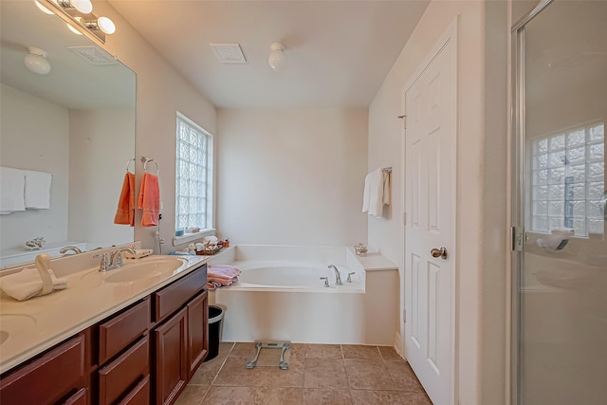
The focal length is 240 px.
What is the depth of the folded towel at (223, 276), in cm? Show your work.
Edges: (206, 273), (240, 273)
Real size ≈ 32.2 cm
Size in the image = 240 − 206 = 34 px
Depth = focal length × real size / size in the image = 240 × 32.2 / 34 = 227.3 cm
